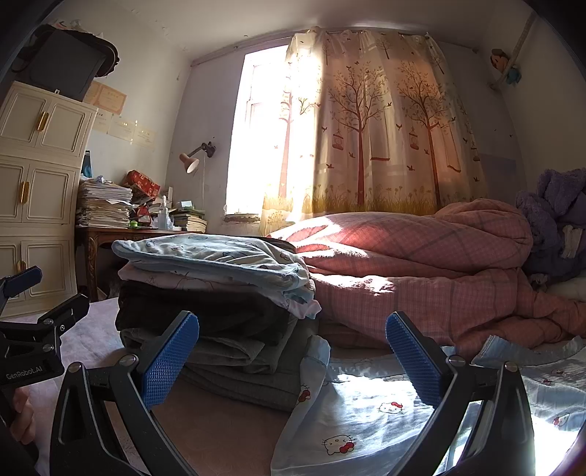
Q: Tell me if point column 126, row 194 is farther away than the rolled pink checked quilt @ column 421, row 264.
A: yes
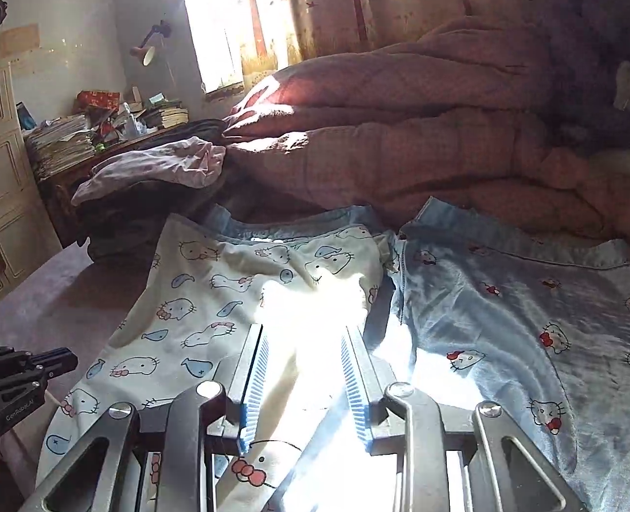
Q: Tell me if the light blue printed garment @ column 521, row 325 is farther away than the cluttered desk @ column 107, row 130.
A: no
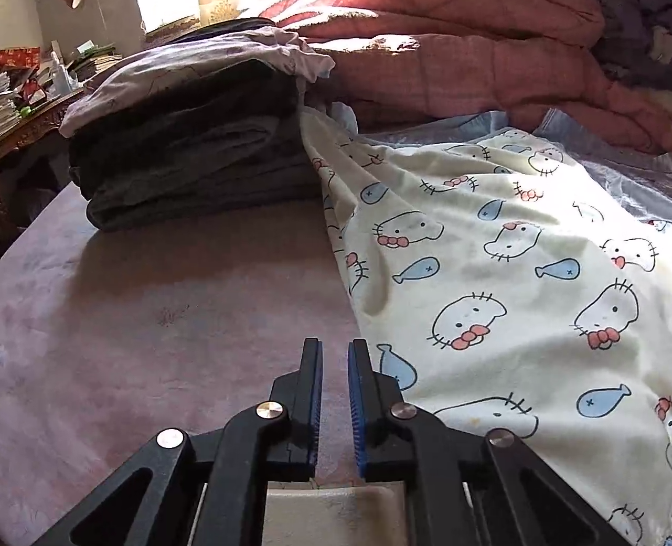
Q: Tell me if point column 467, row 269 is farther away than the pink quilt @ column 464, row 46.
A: no
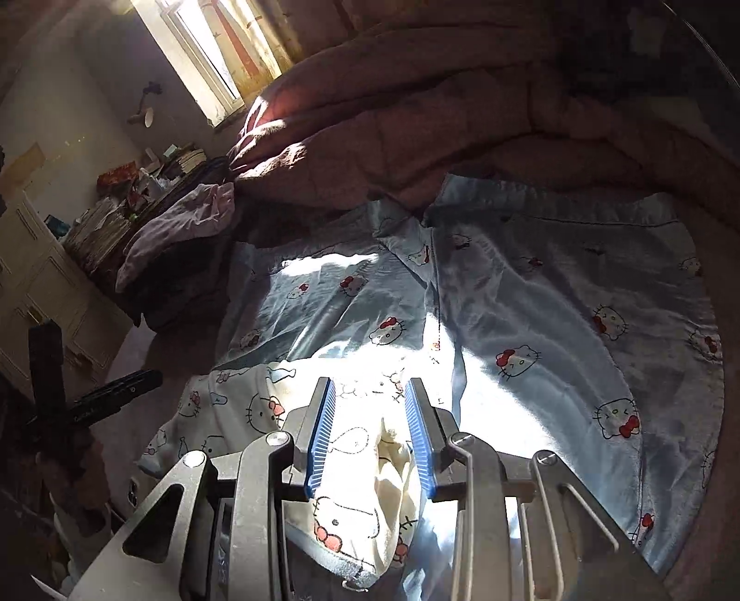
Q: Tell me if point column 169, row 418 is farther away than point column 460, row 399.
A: yes
